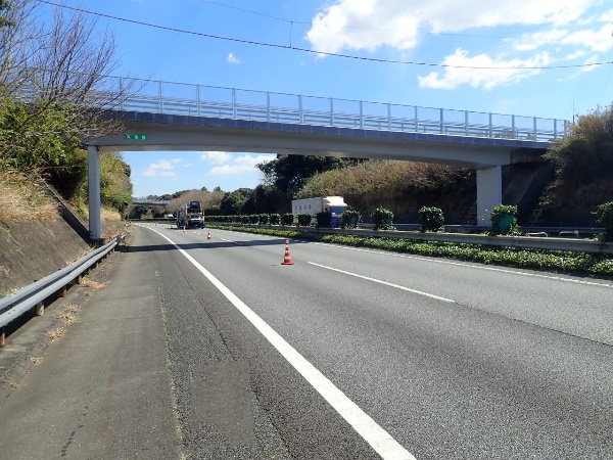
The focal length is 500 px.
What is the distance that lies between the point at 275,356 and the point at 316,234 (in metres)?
27.4

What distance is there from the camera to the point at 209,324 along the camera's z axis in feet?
25.3

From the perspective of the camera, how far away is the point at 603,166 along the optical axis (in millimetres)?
31031

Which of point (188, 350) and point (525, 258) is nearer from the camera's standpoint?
point (188, 350)

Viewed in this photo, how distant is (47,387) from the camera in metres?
5.10

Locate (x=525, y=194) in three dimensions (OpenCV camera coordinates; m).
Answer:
(15.78, -2.54, 35.91)

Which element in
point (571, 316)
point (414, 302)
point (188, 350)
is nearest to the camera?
point (188, 350)

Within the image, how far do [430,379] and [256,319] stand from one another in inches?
145

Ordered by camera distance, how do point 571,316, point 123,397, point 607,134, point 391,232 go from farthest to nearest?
1. point 607,134
2. point 391,232
3. point 571,316
4. point 123,397

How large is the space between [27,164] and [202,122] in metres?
12.1

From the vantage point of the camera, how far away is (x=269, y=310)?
8797mm

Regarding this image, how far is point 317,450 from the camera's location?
11.7 ft

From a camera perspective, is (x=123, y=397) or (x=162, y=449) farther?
(x=123, y=397)

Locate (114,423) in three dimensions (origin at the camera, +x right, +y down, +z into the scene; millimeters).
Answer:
(-1601, 1618, 4168)

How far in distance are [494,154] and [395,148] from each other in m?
7.91

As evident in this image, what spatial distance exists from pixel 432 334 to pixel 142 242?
102 ft

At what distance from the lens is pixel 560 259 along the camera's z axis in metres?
13.6

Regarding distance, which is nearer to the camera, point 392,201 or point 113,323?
point 113,323

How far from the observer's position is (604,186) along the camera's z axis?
98.2 ft

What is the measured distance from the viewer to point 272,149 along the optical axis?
101 ft

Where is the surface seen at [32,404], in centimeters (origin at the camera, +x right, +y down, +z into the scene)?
(-257, 163, 467)

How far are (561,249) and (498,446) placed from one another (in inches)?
491

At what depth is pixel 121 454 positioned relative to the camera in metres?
3.64
